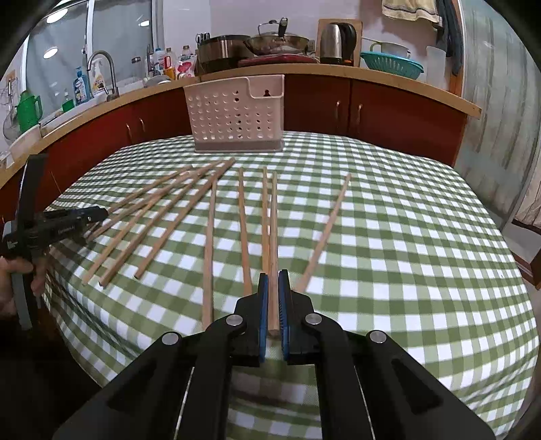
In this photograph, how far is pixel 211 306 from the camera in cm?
14.6

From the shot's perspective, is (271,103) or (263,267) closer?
(263,267)

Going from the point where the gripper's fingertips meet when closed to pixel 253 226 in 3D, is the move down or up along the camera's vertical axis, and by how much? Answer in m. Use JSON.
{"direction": "up", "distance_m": 0.038}

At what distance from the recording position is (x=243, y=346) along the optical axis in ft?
0.22

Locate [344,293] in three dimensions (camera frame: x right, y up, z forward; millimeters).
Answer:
(57, -51, 151)

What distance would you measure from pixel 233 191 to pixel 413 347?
260 mm

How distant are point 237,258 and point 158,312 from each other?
0.280 ft

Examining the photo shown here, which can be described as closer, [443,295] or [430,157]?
[443,295]

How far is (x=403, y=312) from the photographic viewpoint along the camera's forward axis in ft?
0.43

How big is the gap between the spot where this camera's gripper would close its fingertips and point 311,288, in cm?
4.2

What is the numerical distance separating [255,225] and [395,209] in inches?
6.89

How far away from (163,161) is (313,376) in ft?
1.45

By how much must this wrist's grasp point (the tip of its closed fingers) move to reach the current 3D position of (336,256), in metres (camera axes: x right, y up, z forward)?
(0.057, 0.011, 0.050)

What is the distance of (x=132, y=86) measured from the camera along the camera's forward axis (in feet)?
2.88

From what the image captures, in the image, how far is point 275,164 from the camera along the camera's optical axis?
0.32 m

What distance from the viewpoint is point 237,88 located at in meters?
0.29

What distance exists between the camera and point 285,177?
0.29m

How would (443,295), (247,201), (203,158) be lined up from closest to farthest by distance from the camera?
(443,295) → (247,201) → (203,158)

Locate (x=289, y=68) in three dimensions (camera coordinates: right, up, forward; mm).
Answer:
(59, 534, 544)

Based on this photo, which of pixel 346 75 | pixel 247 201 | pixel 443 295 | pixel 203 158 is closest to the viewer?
pixel 443 295

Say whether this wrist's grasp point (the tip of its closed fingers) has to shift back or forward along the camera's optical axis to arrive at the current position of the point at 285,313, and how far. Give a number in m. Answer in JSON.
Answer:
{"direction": "back", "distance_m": 0.048}

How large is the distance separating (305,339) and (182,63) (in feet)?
4.70

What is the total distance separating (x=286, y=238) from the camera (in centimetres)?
19.9

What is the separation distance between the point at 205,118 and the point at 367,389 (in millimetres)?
419

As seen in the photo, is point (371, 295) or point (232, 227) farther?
point (232, 227)

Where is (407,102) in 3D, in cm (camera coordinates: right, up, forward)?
(38.5, 35.6, 41.3)

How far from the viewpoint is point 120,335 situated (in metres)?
0.12
